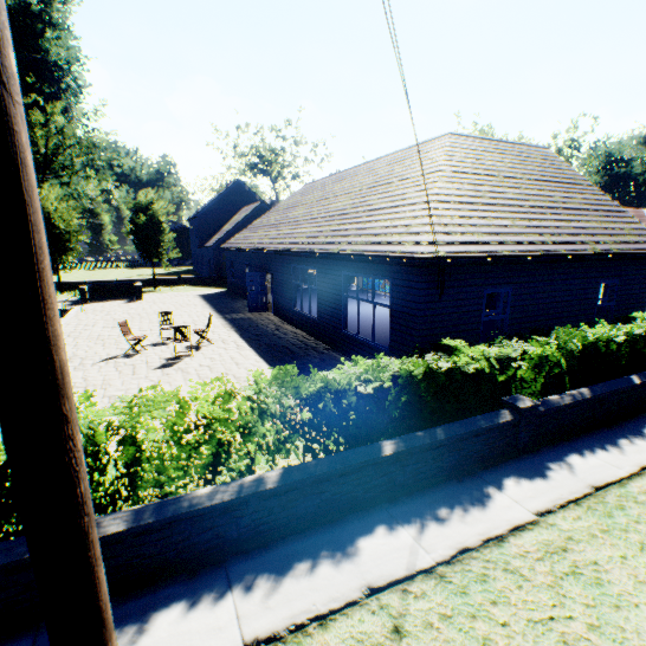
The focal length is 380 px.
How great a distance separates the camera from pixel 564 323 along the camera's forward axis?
451 inches

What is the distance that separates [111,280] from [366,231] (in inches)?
1112

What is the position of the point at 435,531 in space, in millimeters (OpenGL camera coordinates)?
(1479, -2723, -4823)

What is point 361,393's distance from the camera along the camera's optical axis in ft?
19.3

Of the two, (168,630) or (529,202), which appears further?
(529,202)

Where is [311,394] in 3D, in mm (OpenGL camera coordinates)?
(-158, -1040, -5502)

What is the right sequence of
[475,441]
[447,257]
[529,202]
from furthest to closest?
[529,202] → [447,257] → [475,441]

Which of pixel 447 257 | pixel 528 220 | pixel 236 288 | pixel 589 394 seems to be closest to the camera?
pixel 589 394

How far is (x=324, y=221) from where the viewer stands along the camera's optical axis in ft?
53.0

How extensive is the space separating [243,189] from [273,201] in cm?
527

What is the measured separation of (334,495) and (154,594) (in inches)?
92.2

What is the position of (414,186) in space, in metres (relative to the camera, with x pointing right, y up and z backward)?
(2.98, 4.42, -12.26)

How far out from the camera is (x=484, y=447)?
6.35 metres

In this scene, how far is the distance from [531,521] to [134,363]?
38.3 ft

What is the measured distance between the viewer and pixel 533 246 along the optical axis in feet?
33.4

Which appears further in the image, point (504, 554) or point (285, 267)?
point (285, 267)

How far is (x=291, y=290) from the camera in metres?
17.3

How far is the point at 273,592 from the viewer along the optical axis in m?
4.04

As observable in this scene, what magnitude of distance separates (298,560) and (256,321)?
15.0 meters

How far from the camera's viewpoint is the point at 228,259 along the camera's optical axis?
30.3 metres

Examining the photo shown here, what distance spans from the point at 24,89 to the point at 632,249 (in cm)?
5892

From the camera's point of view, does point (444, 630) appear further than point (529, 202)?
No

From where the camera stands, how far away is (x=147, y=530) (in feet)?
13.9
